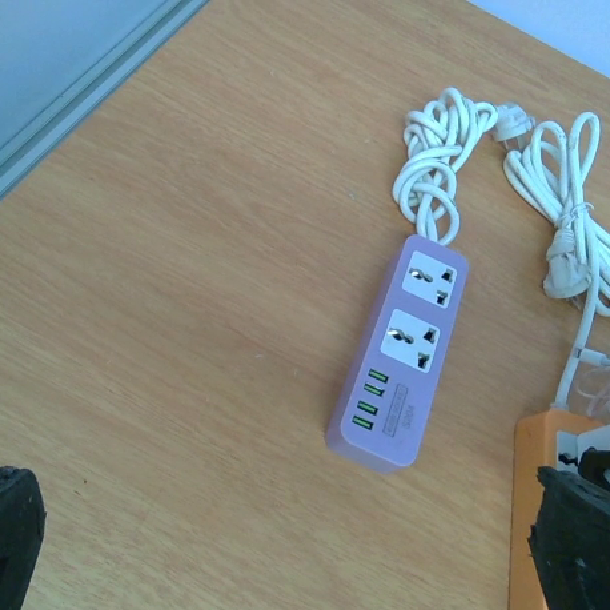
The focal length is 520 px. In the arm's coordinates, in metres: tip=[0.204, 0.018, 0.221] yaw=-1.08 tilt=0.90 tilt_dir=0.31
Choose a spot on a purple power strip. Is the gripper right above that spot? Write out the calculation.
Purple power strip: at (378, 422)
Spot straight below the gripper: (200, 536)
Error right in the image: about 0.097 m
Error up in the image: about 0.062 m
Image right, in the arm's axes = (cos(yaw), sin(yaw)) = (cos(-1.08), sin(-1.08)) = (0.471, -0.882)
Image up, in the arm's axes = (-sin(yaw), cos(yaw)) = (0.882, 0.471)
Move = error right * image right + error up * image up = 0.097 * (0.471, -0.882) + 0.062 * (0.882, 0.471) = (0.100, -0.056) m
Goal = tip + move = (0.204, 0.018) + (0.100, -0.056) = (0.304, -0.038) m
Distance to move = sqrt(0.100^2 + (-0.056)^2) = 0.115 m
Lined up (within 0.02 m)? 0.115 >= 0.02, so no
